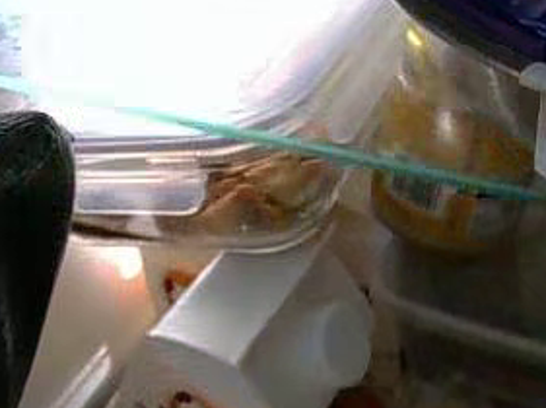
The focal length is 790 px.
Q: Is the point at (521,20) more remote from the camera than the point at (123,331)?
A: nope
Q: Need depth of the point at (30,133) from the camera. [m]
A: roughly 0.093 metres
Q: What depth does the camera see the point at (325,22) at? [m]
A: roughly 0.282 metres
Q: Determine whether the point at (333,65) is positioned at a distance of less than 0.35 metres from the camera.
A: yep
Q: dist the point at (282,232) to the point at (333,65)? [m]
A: roughly 0.062 metres
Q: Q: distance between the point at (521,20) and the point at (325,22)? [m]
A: roughly 0.156 metres
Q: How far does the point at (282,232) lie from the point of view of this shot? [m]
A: roughly 0.286 metres
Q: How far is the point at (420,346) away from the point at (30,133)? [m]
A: roughly 0.230 metres
